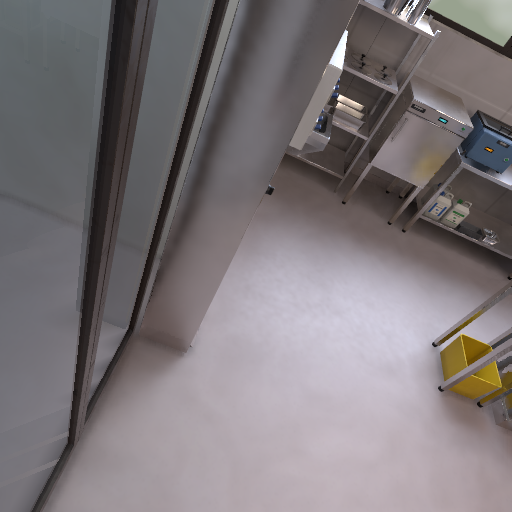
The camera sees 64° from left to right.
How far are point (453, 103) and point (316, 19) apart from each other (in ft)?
9.587

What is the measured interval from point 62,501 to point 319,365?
1573mm

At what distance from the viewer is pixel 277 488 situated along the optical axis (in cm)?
206.8

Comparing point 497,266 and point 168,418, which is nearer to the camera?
point 168,418

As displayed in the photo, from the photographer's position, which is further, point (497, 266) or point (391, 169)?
point (497, 266)

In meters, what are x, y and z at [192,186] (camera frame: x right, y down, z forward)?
(-0.242, -0.265, 1.561)

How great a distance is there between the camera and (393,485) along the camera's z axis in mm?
2300

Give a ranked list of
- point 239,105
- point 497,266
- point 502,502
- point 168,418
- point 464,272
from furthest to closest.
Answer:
point 497,266, point 464,272, point 502,502, point 168,418, point 239,105

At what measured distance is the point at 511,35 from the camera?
137.93 inches

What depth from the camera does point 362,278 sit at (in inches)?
133.11

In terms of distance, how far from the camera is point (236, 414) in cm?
224.3

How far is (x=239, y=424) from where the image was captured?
221.3 cm

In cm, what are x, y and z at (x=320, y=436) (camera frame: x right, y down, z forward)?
(36.8, 102.9, 233.5)

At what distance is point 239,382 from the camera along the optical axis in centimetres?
237.4

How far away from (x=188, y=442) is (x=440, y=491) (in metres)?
1.510

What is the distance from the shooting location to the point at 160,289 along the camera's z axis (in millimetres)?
2022

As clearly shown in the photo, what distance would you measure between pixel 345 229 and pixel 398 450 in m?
1.912

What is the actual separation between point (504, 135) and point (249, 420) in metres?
3.071

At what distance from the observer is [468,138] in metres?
3.561

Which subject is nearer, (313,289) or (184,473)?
(184,473)

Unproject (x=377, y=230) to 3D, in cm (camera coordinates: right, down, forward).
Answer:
(116.5, -24.5, 392.7)

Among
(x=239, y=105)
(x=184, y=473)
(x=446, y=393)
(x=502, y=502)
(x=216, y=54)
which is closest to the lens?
(x=239, y=105)

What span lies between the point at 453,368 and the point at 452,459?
2.017ft
